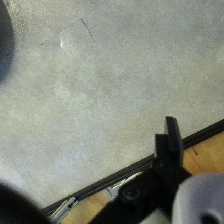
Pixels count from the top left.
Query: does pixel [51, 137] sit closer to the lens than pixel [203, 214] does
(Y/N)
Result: N.
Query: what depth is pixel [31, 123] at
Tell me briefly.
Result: Roughly 46.4 centimeters.
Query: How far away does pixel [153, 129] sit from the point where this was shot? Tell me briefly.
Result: Its depth is about 44.9 centimeters.
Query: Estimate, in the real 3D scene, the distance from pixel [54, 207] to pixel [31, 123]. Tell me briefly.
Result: Around 21.3 centimeters, point to point.
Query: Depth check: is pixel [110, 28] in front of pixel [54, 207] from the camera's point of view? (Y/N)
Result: Y.
